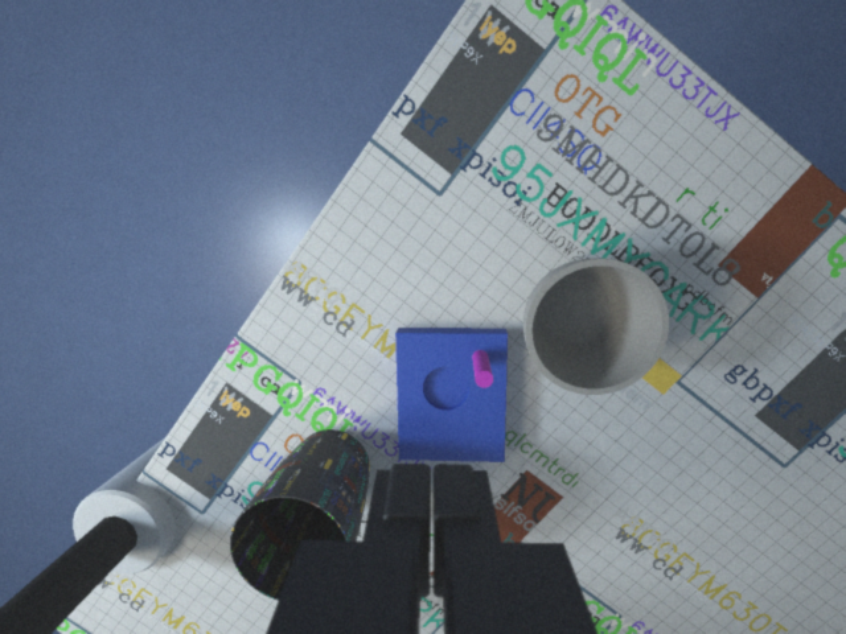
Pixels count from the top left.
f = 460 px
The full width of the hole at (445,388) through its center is 3.8 cm.
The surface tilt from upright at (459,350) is 90°.
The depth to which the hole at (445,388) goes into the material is 0.6 cm.
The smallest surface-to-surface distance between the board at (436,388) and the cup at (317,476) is 2.8 cm.
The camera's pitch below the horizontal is 77°.
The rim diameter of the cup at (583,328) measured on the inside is 8.6 cm.
